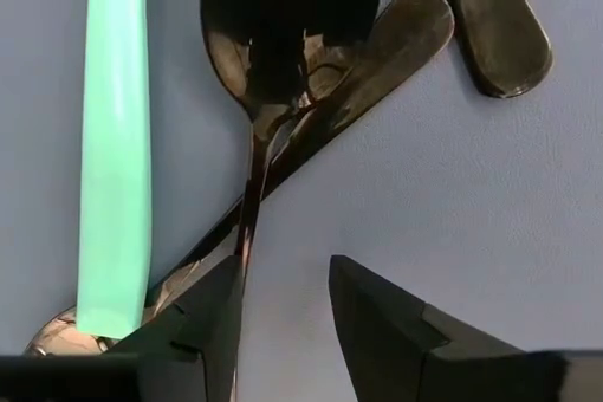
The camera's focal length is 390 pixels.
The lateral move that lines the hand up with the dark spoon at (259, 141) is 1.1 cm left.
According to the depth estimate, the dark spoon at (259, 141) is 10.5 cm from the camera.
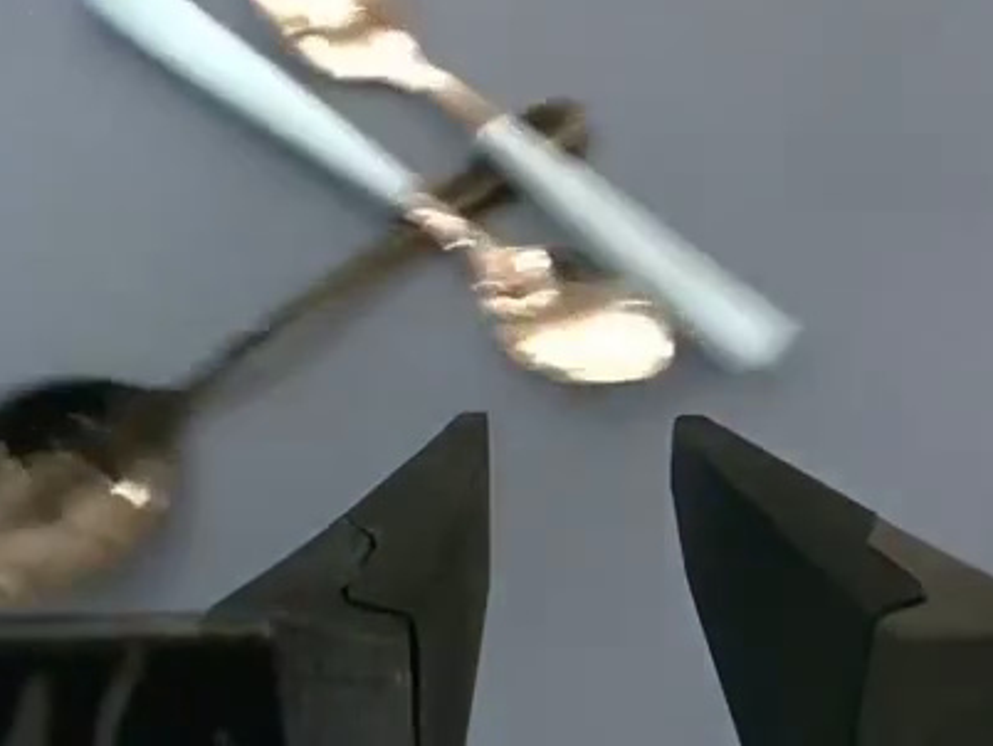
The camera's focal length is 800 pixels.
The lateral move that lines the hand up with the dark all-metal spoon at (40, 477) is 10.0 cm left.
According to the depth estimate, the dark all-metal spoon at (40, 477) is 15.1 cm from the camera.
